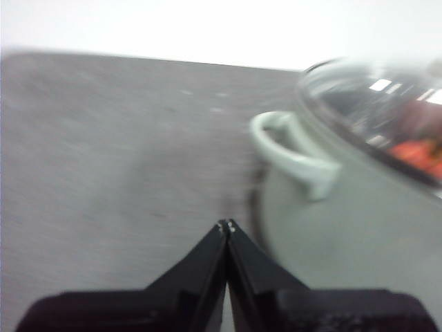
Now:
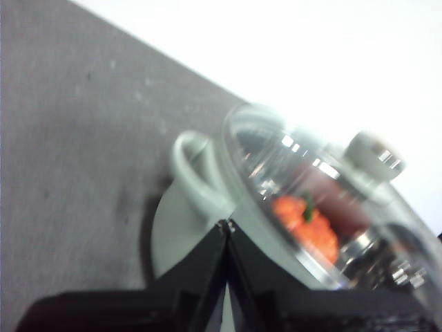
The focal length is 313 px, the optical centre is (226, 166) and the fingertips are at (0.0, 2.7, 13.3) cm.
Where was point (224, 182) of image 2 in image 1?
[319, 144]
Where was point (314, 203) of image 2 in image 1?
[440, 136]
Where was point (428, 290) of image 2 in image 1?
out of view
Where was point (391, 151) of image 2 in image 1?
out of view
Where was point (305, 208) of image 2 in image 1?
[435, 145]
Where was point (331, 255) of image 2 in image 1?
out of view
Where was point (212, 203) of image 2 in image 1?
[311, 169]
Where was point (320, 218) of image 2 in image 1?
out of view
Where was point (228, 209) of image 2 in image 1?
[333, 169]
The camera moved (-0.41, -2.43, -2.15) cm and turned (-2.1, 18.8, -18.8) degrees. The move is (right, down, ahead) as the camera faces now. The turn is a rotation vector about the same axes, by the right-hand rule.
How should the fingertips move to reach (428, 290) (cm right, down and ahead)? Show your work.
In image 1: out of view, so can't triangulate
Depth by eye ≈ 26.5 cm
Right of the camera = (x - centre x) * depth / focal length = (428 - 226) * 26.5 / 313 = 17.1 cm
Down from the camera = (y - centre y) * depth / focal length = (290 - 166) * 26.5 / 313 = 10.5 cm
Offset = (right, down, depth) - fingertips = (17.1, 10.5, 26.5) - (0.0, 2.7, 13.3) = (17.1, 7.8, 13.2) cm
If I closed now, would that point be between the fingertips? no
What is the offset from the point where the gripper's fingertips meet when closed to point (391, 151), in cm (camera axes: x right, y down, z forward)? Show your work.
In image 1: out of view, so can't triangulate
Depth by eye ≈ 24.5 cm
Right of the camera = (x - centre x) * depth / focal length = (391 - 226) * 24.5 / 313 = 12.9 cm
Down from the camera = (y - centre y) * depth / focal length = (151 - 166) * 24.5 / 313 = -1.2 cm
Offset = (right, down, depth) - fingertips = (12.9, -1.2, 24.5) - (0.0, 2.7, 13.3) = (12.9, -3.9, 11.2) cm
If I closed now, would that point be between the fingertips? no
